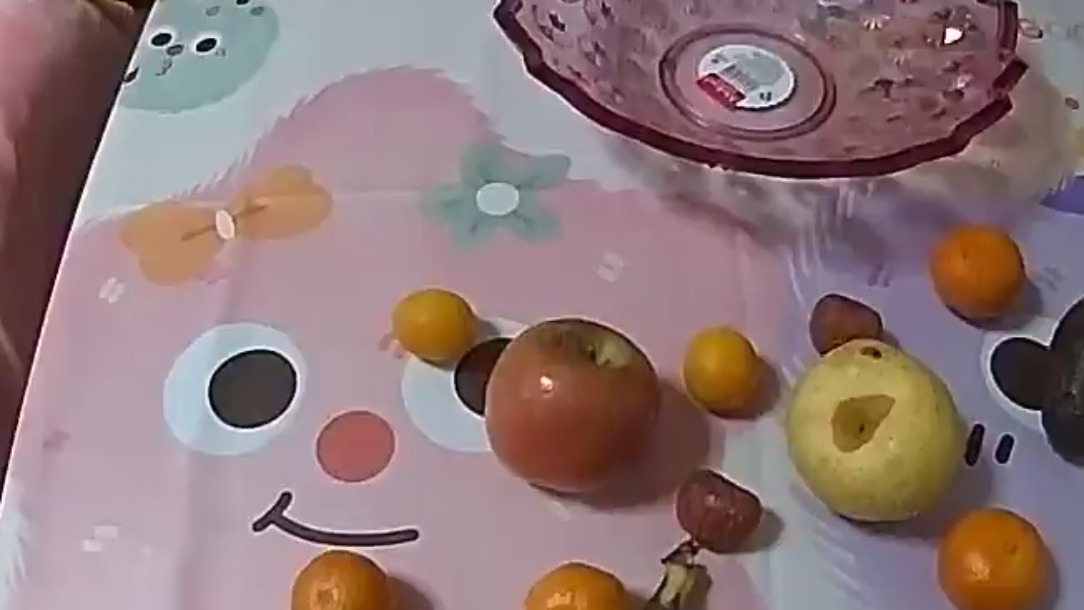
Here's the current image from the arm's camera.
The camera is separated from the red apple at (x=572, y=396) by 37.3 centimetres.
Taking depth into account, the cartoon-face cloth at (x=175, y=240) and the red apple at (x=572, y=396) are 23.8 centimetres apart.
To fit around the red apple at (x=572, y=396), the fingers should spread 6.3 centimetres.
